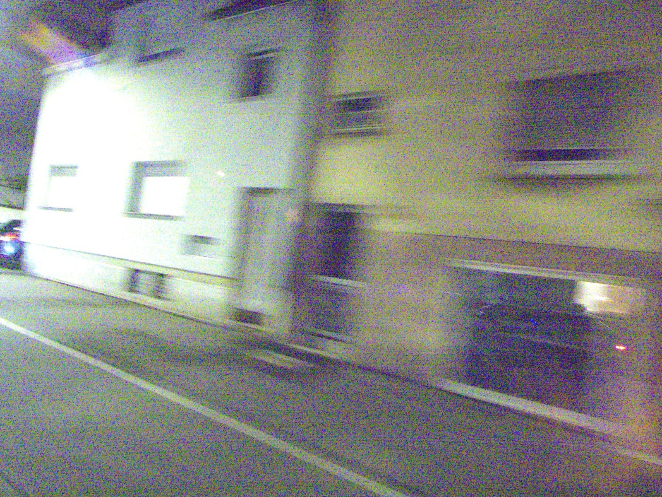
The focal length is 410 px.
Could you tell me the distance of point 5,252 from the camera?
38.6 feet

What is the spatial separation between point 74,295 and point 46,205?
4.10 metres

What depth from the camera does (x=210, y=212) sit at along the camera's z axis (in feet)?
25.0

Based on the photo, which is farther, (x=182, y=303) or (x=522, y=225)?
(x=182, y=303)

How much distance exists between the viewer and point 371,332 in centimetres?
580

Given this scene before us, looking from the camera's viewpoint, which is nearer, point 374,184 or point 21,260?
point 374,184

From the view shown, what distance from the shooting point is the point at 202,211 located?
773 cm

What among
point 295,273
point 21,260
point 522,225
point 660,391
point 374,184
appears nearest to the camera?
point 660,391

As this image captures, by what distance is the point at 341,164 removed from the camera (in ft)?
21.2

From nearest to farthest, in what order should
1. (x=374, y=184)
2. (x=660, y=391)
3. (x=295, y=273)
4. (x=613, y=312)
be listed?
(x=660, y=391), (x=613, y=312), (x=374, y=184), (x=295, y=273)

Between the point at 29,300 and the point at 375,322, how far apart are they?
6.18 meters

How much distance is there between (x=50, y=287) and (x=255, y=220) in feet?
17.6

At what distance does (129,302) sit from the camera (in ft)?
27.3

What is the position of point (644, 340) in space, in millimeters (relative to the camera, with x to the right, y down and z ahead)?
(3307, 935, 4304)

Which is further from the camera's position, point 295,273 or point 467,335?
point 295,273

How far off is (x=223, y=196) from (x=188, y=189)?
1035 mm

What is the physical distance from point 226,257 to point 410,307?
3.47 m

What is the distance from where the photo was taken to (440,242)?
17.9ft

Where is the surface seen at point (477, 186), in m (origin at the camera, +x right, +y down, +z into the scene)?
(1.92, -0.77, 5.38)

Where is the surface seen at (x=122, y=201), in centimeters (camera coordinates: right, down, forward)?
(-462, -99, 904)

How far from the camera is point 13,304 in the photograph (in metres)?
6.65

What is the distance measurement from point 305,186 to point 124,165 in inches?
193

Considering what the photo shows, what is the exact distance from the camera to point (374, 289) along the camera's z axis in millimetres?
5877
